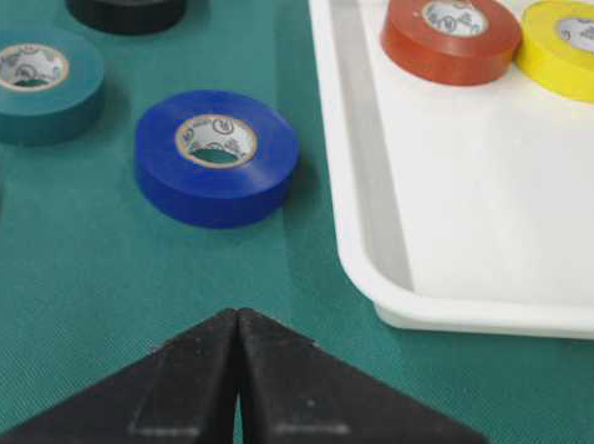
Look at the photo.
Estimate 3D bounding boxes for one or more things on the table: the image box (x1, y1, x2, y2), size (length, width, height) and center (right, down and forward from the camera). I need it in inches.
- blue tape roll: [136, 91, 299, 228], [2.8, 2.7, 0.7], [-1.4, -1.1, 14.4] in

